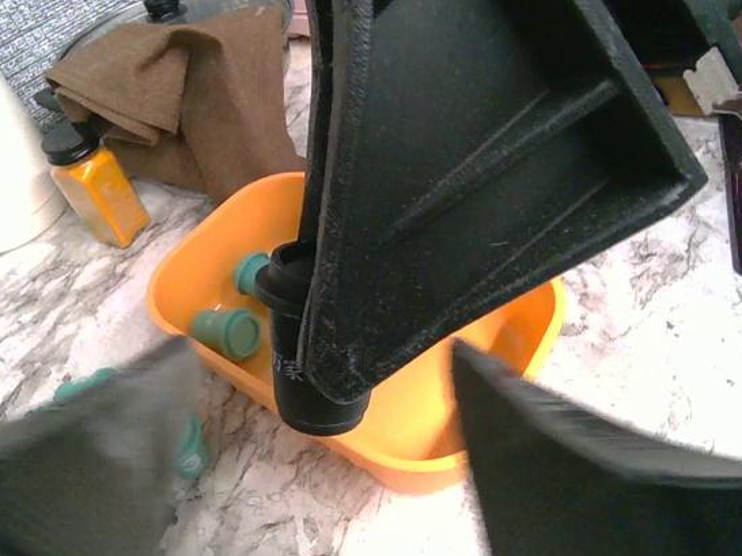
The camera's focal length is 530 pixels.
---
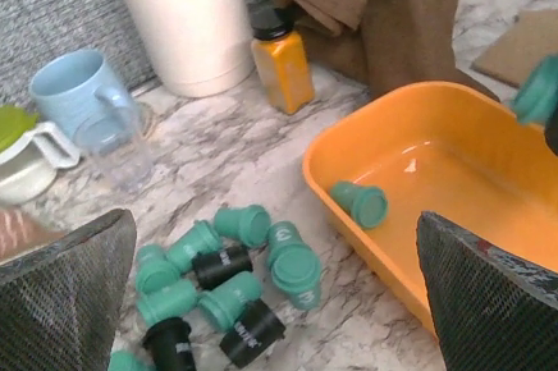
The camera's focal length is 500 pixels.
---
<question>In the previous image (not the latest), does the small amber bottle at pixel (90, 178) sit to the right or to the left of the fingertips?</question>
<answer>Left</answer>
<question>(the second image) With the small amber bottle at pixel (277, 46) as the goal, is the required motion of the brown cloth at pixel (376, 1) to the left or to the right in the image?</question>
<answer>Left</answer>
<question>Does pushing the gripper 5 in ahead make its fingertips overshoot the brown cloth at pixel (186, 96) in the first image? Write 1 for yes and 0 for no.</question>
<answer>0</answer>
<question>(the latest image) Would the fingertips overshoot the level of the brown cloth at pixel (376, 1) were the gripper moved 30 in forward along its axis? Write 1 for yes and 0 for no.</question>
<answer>1</answer>
